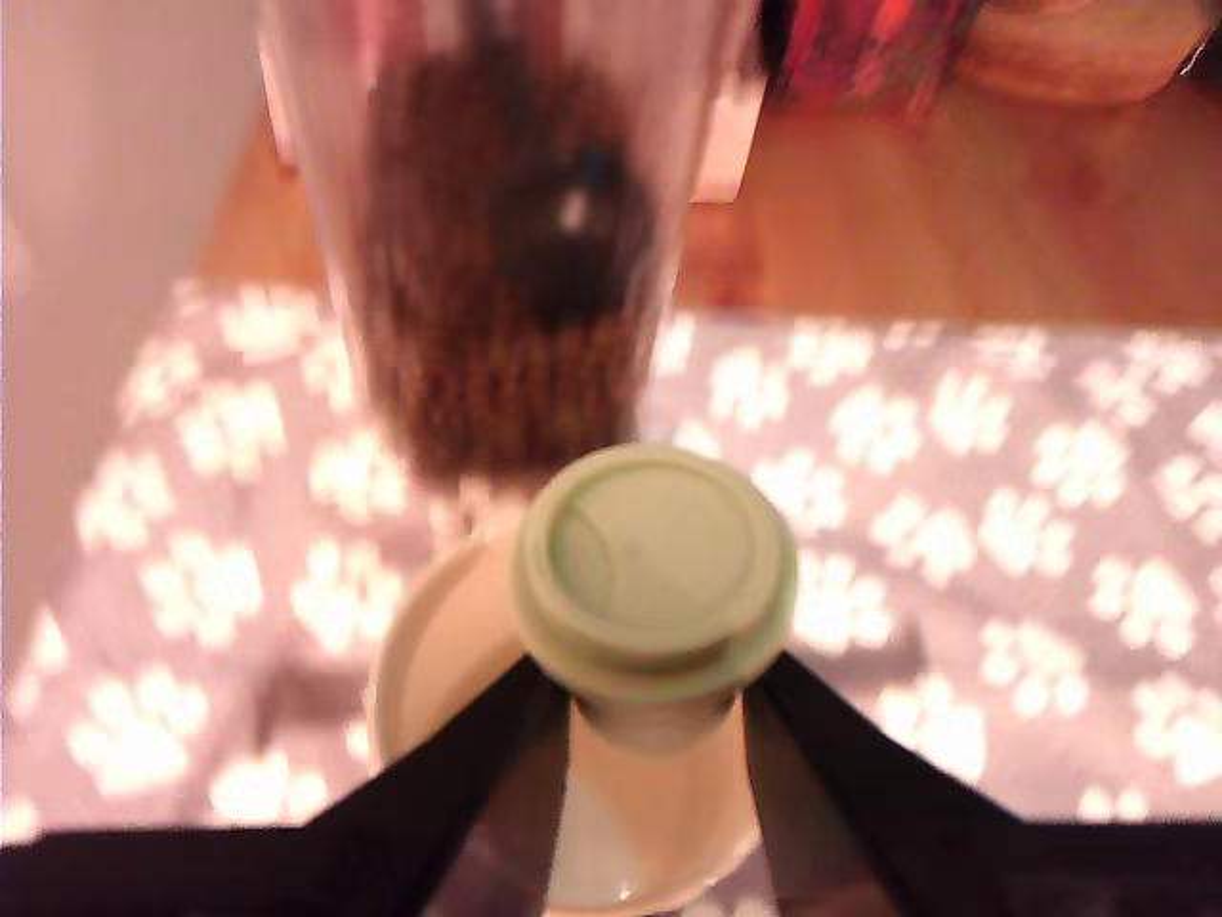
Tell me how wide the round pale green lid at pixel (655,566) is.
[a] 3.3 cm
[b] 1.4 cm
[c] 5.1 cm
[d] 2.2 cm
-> a
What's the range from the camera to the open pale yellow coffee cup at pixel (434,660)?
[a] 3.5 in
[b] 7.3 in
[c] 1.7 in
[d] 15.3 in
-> b
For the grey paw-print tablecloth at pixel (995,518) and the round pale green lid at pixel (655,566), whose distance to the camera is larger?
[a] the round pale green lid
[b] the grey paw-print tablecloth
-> b
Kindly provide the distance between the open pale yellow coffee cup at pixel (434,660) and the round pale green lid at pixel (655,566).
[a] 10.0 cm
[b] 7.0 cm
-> a
